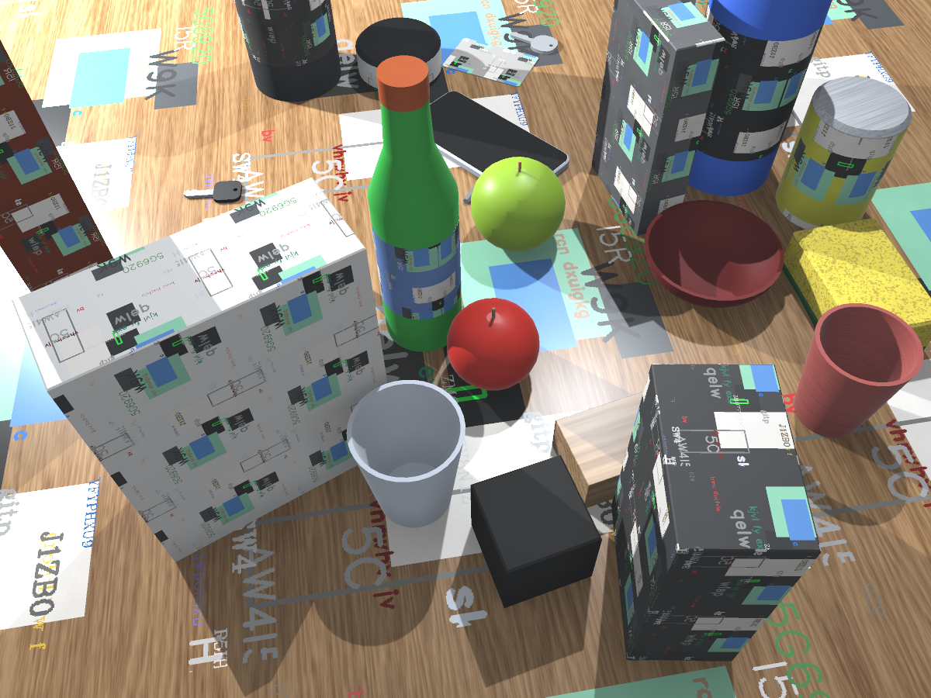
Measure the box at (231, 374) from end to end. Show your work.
Real span ≈ 16.5 cm
Endpoints: (81, 436), (376, 315)
Apparent span = √((376 - 81)² + (436 - 315)²) = 319 px
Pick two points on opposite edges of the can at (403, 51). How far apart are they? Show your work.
Real span ≈ 8.3 cm
Endpoints: (357, 56), (441, 47)
Apparent span = √((441 - 357)² + (56 - 47)²) = 84 px
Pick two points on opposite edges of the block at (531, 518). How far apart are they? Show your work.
Real span ≈ 8.0 cm
Endpoints: (514, 470), (557, 588)
Apparent span = √((557 - 514)² + (588 - 470)²) = 126 px
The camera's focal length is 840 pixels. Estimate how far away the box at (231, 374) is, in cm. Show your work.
Distance from the camera = focal length × real span / apparent span = 840 × 16.5 / 319 = 43.4 cm
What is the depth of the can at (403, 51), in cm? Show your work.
Distance from the camera = focal length × real span / apparent span = 840 × 8.3 / 84 = 83.0 cm
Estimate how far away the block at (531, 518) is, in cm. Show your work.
Distance from the camera = focal length × real span / apparent span = 840 × 8.0 / 126 = 53.3 cm
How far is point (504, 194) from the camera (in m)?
0.66
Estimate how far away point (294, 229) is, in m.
0.45
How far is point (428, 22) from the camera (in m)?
0.91
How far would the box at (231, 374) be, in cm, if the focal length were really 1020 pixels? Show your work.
Distance from the camera = focal length × real span / apparent span = 1020 × 16.5 / 319 = 52.8 cm
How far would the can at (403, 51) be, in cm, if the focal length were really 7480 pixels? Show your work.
Distance from the camera = focal length × real span / apparent span = 7480 × 8.3 / 84 = 739.1 cm
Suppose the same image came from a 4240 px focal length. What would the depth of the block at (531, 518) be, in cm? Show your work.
Distance from the camera = focal length × real span / apparent span = 4240 × 8.0 / 126 = 269.2 cm
